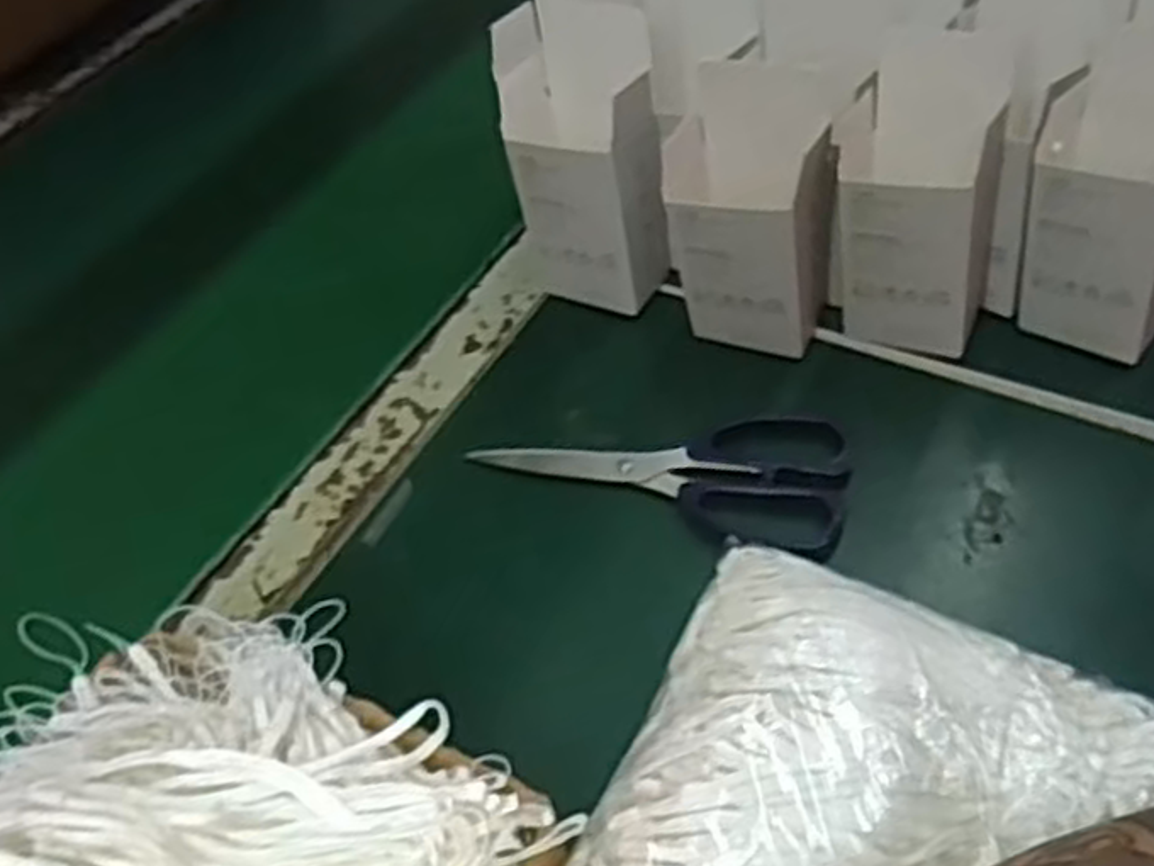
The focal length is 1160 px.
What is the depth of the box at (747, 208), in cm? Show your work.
Opposite edges: (751, 59), (745, 350)
True span: about 14.3 cm
Apparent span = sqrt((751 - 745)^2 + (350 - 59)^2) = 291 px
Depth = focal length * true span / apparent span = 1160 * 14.3 / 291 = 57.0 cm
